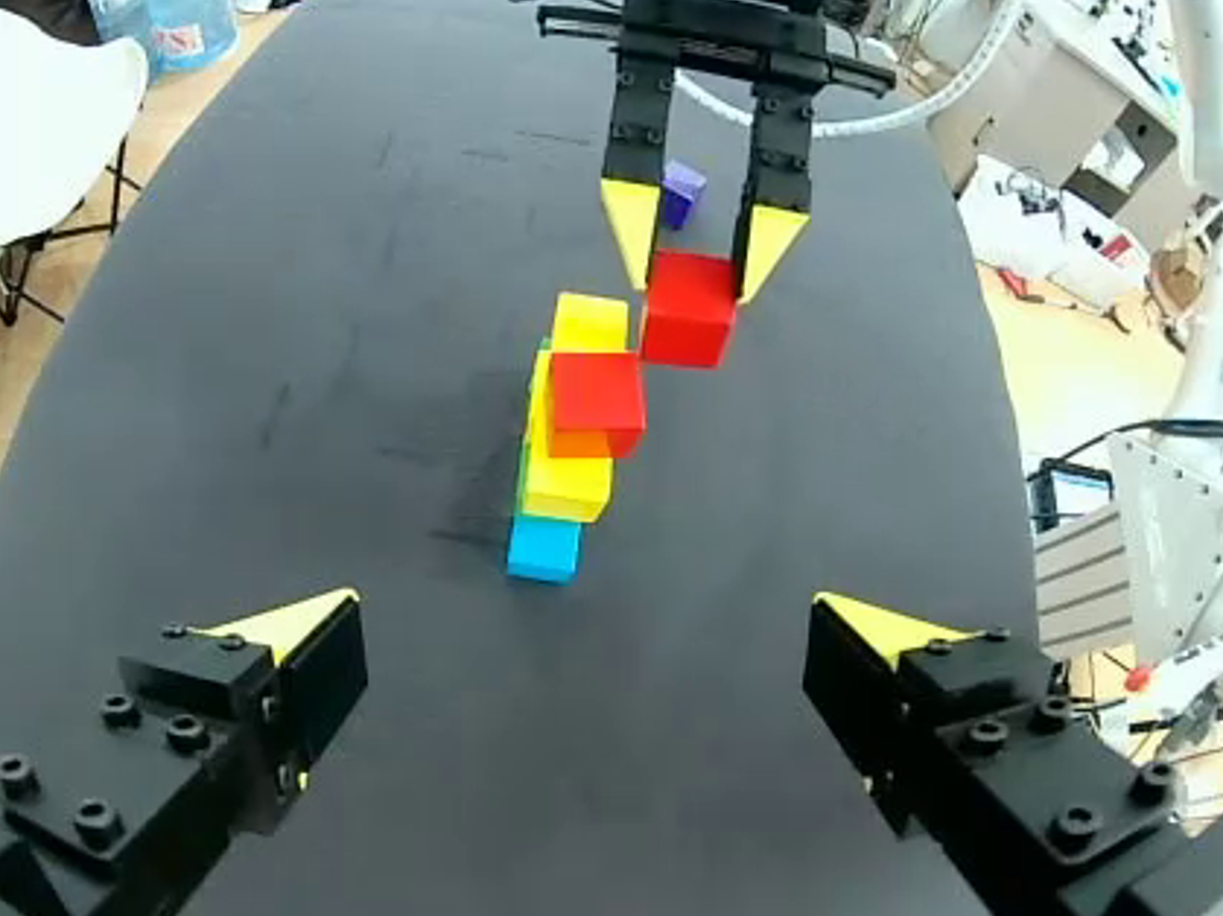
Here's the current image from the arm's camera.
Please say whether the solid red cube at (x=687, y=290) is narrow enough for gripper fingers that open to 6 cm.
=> yep
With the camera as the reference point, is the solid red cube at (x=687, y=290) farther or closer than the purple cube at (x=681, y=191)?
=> closer
